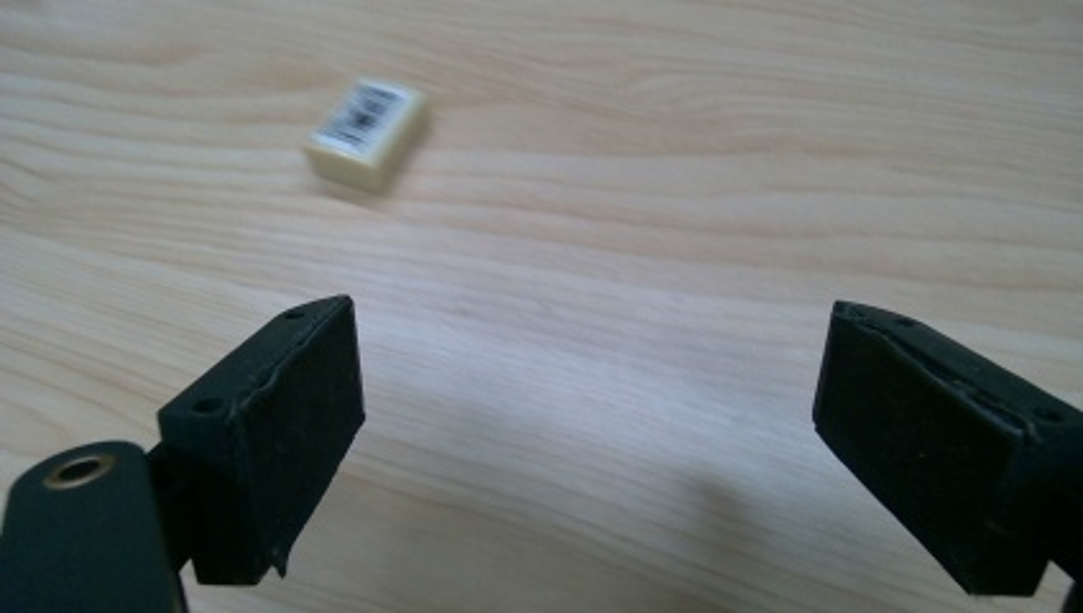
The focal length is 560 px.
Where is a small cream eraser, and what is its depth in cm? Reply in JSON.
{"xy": [356, 146], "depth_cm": 14.9}
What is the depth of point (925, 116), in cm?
17.8
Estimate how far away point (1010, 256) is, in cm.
15.0
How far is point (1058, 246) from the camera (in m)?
0.152
